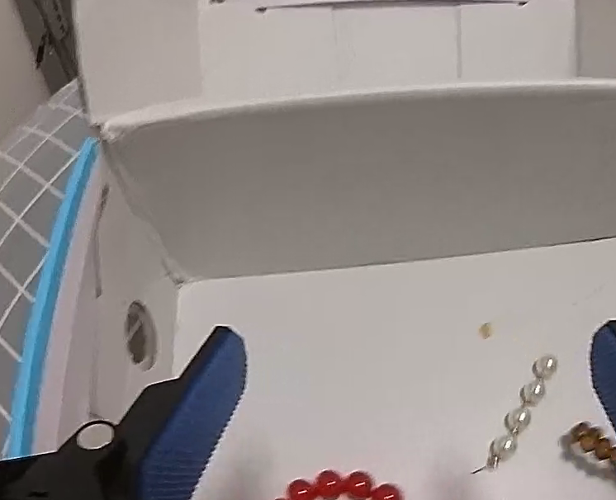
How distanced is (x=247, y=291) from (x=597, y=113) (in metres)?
0.21

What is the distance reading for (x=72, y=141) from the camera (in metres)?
0.40

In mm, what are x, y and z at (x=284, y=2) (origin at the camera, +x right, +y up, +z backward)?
(-27, 209, -399)

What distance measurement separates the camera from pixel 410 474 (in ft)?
0.73

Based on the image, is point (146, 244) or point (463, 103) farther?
point (146, 244)

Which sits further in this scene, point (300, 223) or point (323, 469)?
point (300, 223)

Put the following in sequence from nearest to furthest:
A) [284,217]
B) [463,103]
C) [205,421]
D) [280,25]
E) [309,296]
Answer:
[205,421] < [463,103] < [284,217] < [309,296] < [280,25]

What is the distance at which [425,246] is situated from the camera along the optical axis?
282 mm

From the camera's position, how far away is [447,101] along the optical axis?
0.662 feet

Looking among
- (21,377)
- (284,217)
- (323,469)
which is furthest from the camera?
(284,217)

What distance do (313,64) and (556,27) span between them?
226 millimetres

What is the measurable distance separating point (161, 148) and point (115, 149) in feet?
0.07

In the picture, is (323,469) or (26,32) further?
(26,32)

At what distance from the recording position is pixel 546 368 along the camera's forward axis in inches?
9.50

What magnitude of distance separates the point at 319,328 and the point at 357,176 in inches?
3.49

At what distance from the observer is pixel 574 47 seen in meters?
0.39

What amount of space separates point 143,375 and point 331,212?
0.415 feet

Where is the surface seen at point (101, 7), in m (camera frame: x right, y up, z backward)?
(-0.109, 0.115, -0.219)

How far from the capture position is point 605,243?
28.1cm

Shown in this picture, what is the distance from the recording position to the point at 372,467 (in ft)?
0.75

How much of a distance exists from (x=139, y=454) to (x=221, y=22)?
0.40 meters

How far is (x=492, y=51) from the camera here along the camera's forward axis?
40.2cm

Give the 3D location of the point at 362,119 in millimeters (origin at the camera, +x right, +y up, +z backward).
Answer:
(22, 56, -210)
